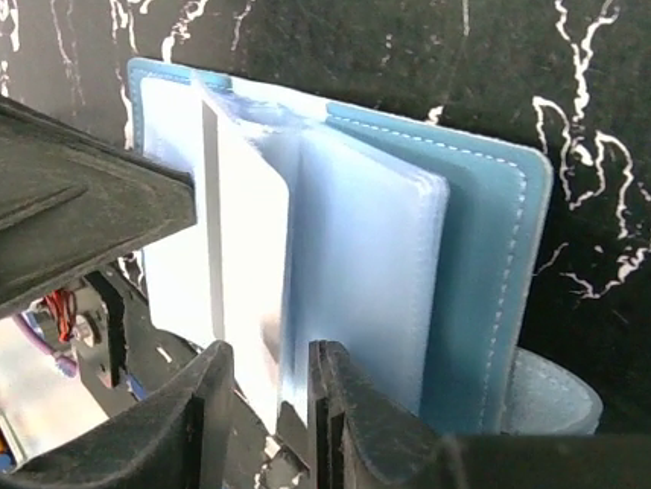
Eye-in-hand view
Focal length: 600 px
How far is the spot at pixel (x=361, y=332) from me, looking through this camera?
5.2 inches

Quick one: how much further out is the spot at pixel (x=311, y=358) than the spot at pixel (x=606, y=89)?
1.3 inches

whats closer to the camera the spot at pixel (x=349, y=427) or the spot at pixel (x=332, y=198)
the spot at pixel (x=349, y=427)

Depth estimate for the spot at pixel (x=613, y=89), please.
4.1 inches

